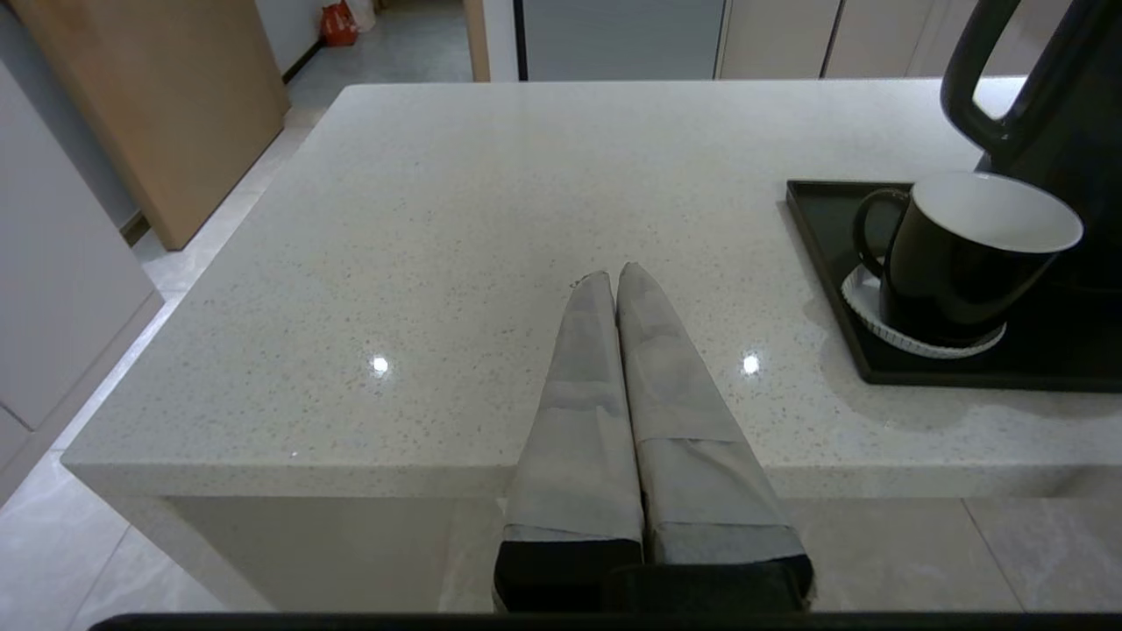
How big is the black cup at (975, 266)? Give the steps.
Real size ≈ 10.5 cm
Edges: (952, 173), (992, 330)
Size in the image = sqrt((992 - 952)^2 + (330 - 173)^2) = 162 px
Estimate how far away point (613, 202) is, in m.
0.532
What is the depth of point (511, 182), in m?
0.558
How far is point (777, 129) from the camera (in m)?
0.641
